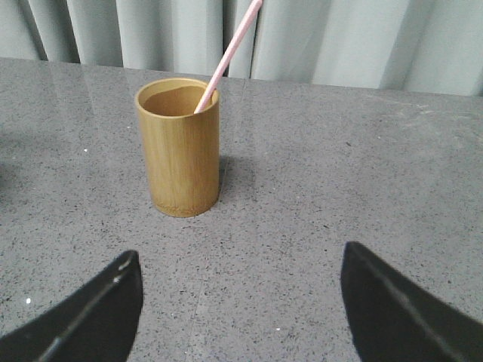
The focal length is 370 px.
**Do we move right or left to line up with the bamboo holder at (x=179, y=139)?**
left

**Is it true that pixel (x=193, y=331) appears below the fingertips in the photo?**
yes

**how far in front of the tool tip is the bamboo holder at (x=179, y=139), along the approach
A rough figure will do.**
around 23 centimetres

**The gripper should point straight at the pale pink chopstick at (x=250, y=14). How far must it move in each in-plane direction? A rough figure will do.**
right by 1 centimetre; up by 9 centimetres

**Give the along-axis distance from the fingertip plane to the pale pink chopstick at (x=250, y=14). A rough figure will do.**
around 27 centimetres

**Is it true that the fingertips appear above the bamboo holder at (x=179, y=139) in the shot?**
no

